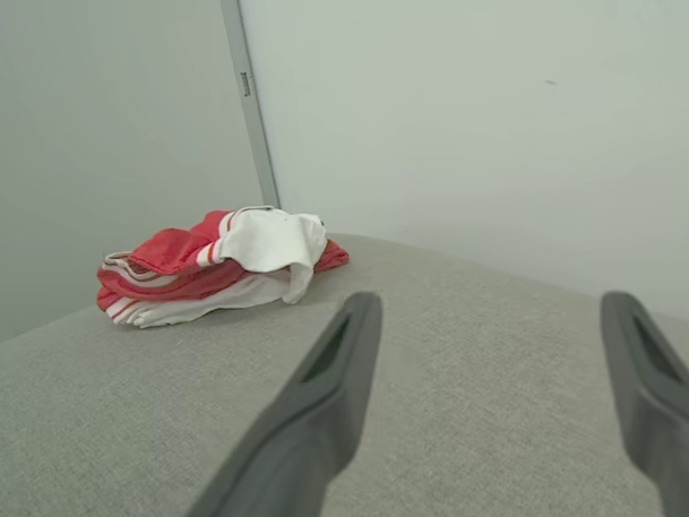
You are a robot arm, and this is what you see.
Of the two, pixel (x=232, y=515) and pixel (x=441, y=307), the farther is pixel (x=441, y=307).
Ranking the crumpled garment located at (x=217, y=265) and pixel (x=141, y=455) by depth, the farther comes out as the crumpled garment located at (x=217, y=265).
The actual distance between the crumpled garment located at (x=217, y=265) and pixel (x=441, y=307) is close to 18 centimetres.
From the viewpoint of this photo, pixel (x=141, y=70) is 93 centimetres away.
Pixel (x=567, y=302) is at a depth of 45 centimetres.
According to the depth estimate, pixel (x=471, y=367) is 36 centimetres from the camera.
